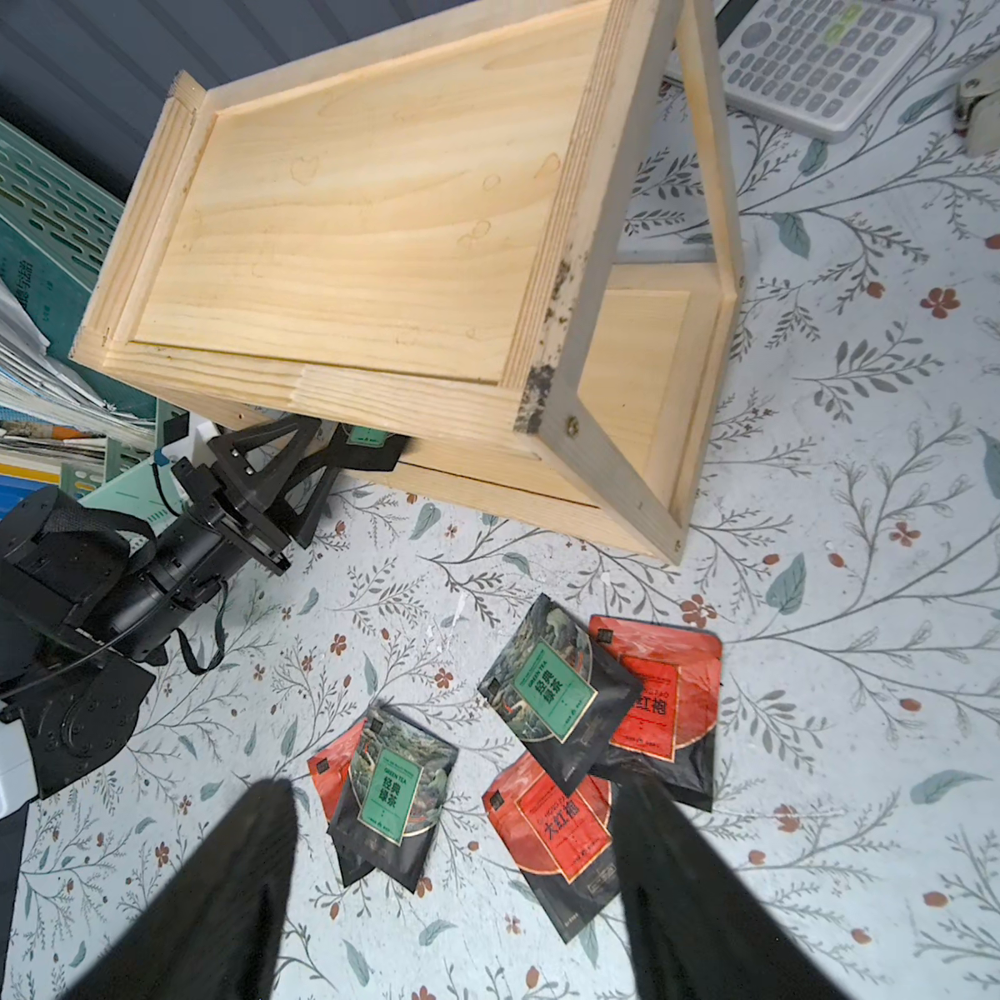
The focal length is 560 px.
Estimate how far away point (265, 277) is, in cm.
27.5
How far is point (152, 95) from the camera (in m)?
0.52
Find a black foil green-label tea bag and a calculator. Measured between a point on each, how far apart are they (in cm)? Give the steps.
Black foil green-label tea bag: pixel (558, 685), depth ≈ 36.1 cm
Calculator: pixel (813, 57), depth ≈ 37.3 cm
Difference in the image plane ≈ 42.4 cm
Depth difference = 37.3 − 36.1 = 1.2 cm
Total distance = √(difference in the image plane² + depth difference²) = √(42.4² + 1.2²) = 42.4 cm
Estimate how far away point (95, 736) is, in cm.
35.9
